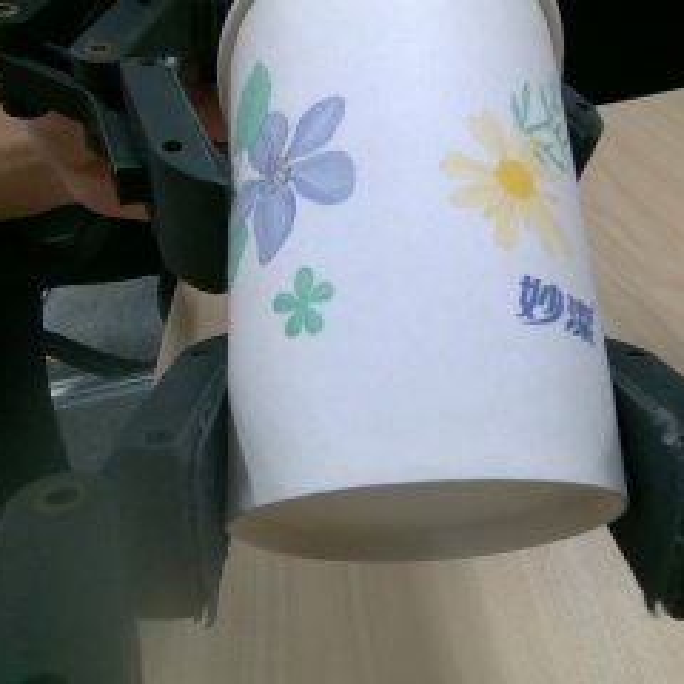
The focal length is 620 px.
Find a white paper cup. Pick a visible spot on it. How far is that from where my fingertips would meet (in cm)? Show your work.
Where the fingertips would meet: at (407, 377), depth: about 11.2 cm
White paper cup: at (423, 448), depth: about 5.9 cm
Forward = object depth - fingertip depth = 5.9 - 11.2 = -5.3 cm
Right of the fingertips: about -0.3 cm
Down from the fingertips: about 0.4 cm
Straight-line distance = sqrt(forward^2 + right^2 + down^2) = sqrt((-5.3)^2 + (-0.3)^2 + 0.4^2) = 5.3 cm
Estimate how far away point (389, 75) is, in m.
0.069
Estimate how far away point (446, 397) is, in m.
0.060
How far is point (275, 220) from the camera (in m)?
0.069
